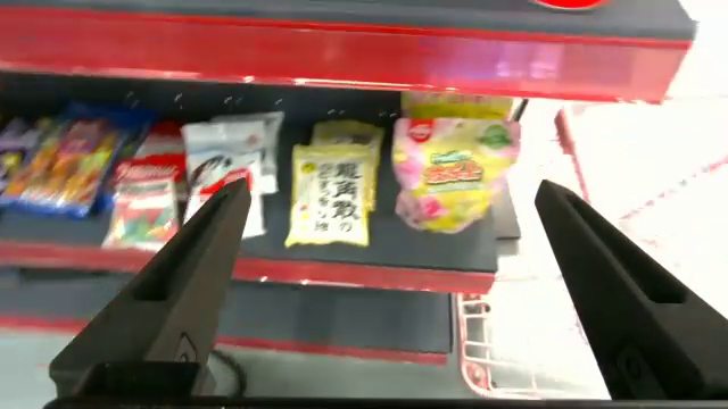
Query: Tell me how far into the scene the point at (529,284) sits, measured from the camera. Roughly is fine.
Result: 111 cm.
Query: what depth is the point at (125,156) at
Roughly is fine.
Result: 68 cm.
Query: From the camera's viewpoint, is the point at (644,381) closer in than the point at (179,85)?
Result: Yes.
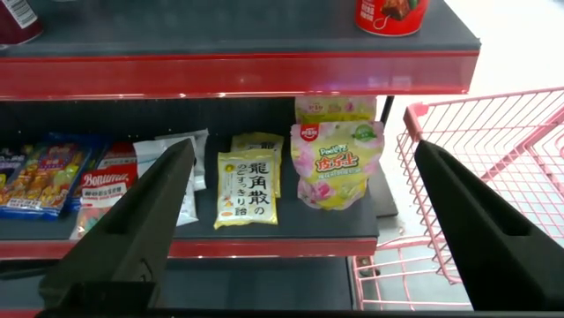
Query: Tell me how far into the scene the point at (295,24) sits, measured from the camera. Roughly is fine.
Result: 29 cm.
Query: what depth is the point at (67,174) at
Roughly is fine.
Result: 67 cm.
Query: From the camera's viewpoint, is the point at (313,158) closer in than the point at (210,100)?
Result: Yes.
